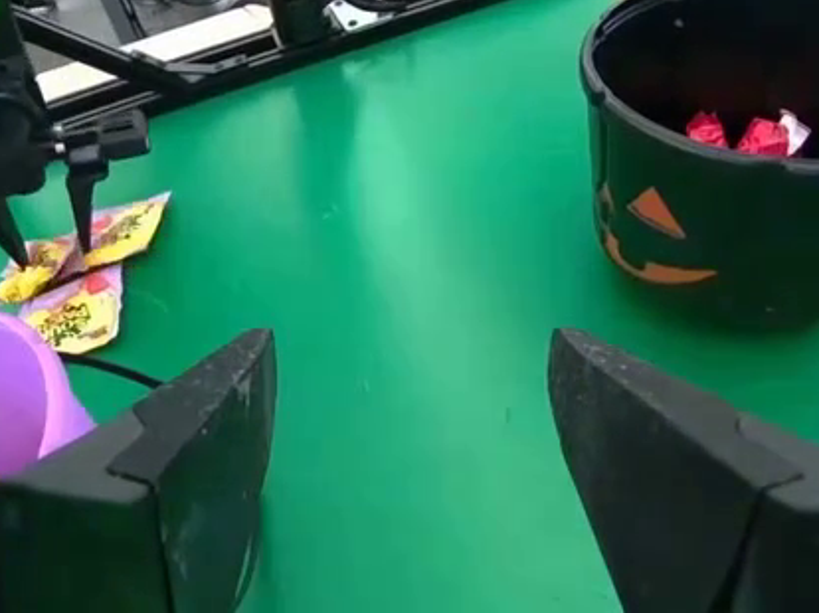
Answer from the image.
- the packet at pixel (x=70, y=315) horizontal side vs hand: left
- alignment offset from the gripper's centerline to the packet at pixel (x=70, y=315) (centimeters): left 20.9, down 14.3
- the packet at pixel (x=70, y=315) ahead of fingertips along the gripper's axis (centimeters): 31.0
